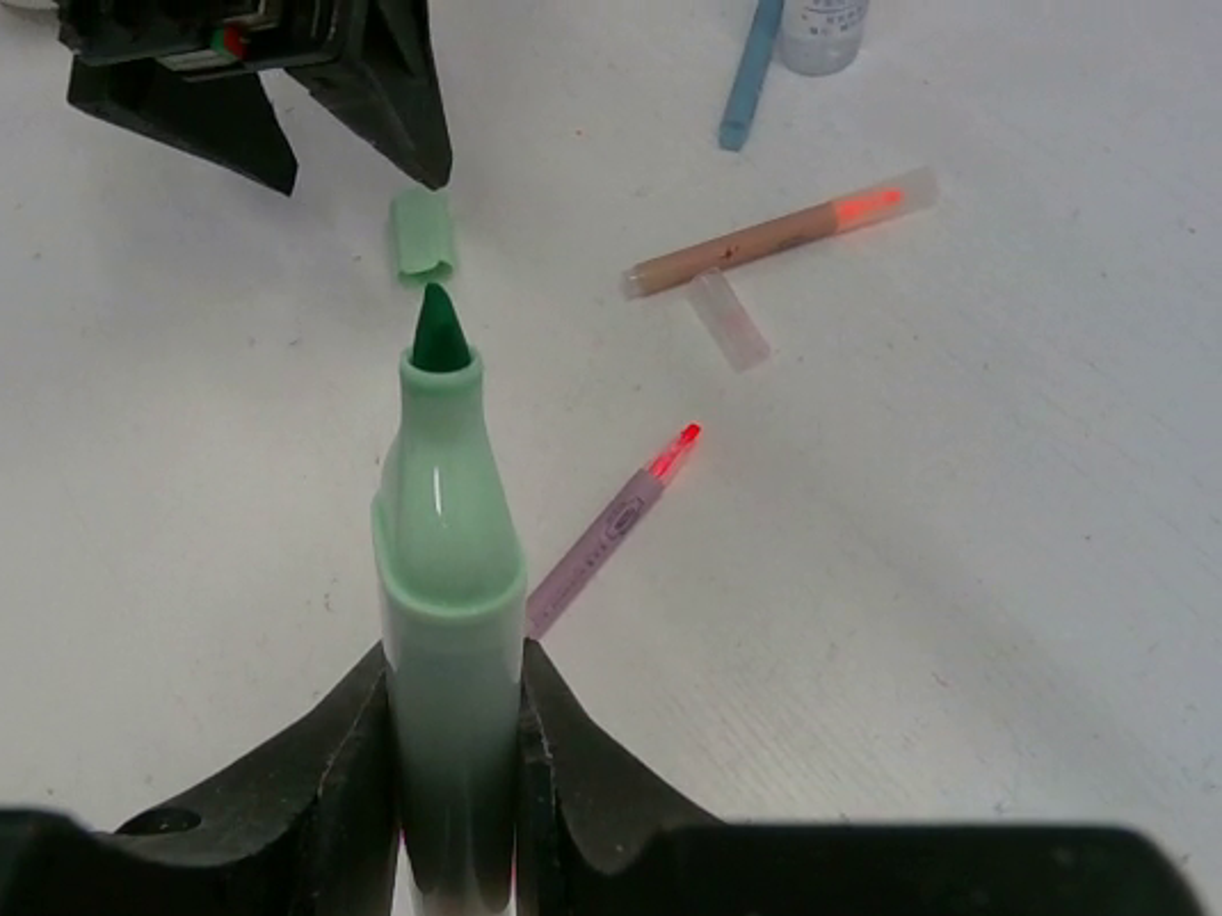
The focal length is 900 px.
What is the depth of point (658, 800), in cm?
8.4
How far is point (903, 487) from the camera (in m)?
0.300
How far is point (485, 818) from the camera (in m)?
0.113
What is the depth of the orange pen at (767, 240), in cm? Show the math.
Actual size ≈ 12.3 cm
Edges: (624, 289), (936, 183)
Size in pixels = sqrt((936 - 624)^2 + (289 - 183)^2) = 330 px
Depth = focal length * actual size / size in pixels = 900 * 12.3 / 330 = 33.5 cm
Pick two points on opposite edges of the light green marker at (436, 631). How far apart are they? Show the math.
Actual size ≈ 1.5 cm
Edges: (385, 637), (524, 622)
Size in pixels = sqrt((524 - 385)^2 + (637 - 622)^2) = 140 px
